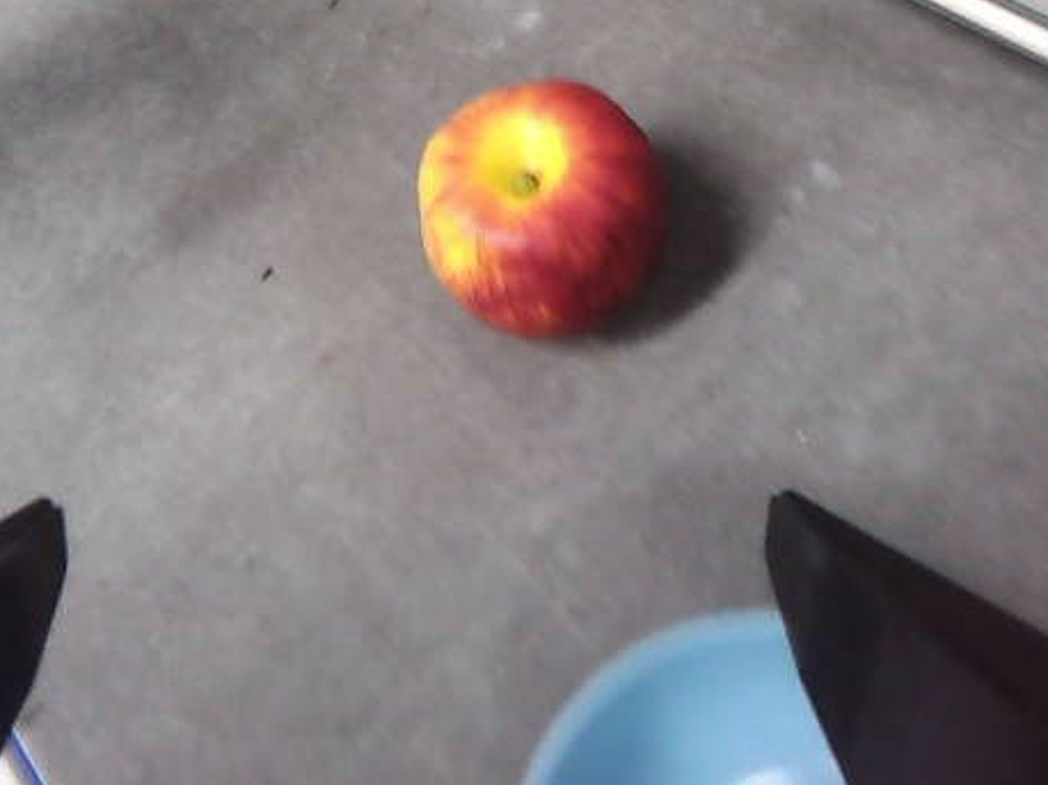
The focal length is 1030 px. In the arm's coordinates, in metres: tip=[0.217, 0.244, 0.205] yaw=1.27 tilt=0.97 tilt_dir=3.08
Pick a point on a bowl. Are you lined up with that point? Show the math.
Bowl: pixel (696, 735)
Where the gripper would land if lowered vertically: (606, 711)
Offset right in the image ≈ 0.016 m
Offset up in the image ≈ -0.001 m
Image right, in the arm's axes = (cos(yaw), sin(yaw)) = (cos(1.27), sin(1.27)) = (0.296, 0.955)
Image up, in the arm's axes = (-sin(yaw), cos(yaw)) = (-0.955, 0.296)
Move = offset right * image right + offset up * image up = 0.016 * (0.296, 0.955) + (-0.001) * (-0.955, 0.296) = (0.006, 0.015) m
Target = tip + move = (0.217, 0.244) + (0.006, 0.015) = (0.223, 0.259) m
Distance to move = sqrt(0.006^2 + 0.015^2) = 0.016 m
Lined up (within 0.02 m)? 0.016 < 0.02, so yes
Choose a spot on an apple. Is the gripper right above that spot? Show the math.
Apple: pixel (538, 179)
Where the gripper would land if lowered vertically: (606, 711)
Offset right in the image ≈ -0.004 m
Offset up in the image ≈ 0.135 m
Image right, in the arm's axes = (cos(yaw), sin(yaw)) = (cos(1.27), sin(1.27)) = (0.296, 0.955)
Image up, in the arm's axes = (-sin(yaw), cos(yaw)) = (-0.955, 0.296)
Move = offset right * image right + offset up * image up = -0.004 * (0.296, 0.955) + 0.135 * (-0.955, 0.296) = (-0.130, 0.036) m
Target = tip + move = (0.217, 0.244) + (-0.130, 0.036) = (0.087, 0.280) m
Distance to move = sqrt((-0.130)^2 + 0.036^2) = 0.135 m
Lined up (within 0.02 m)? 0.135 >= 0.02, so no
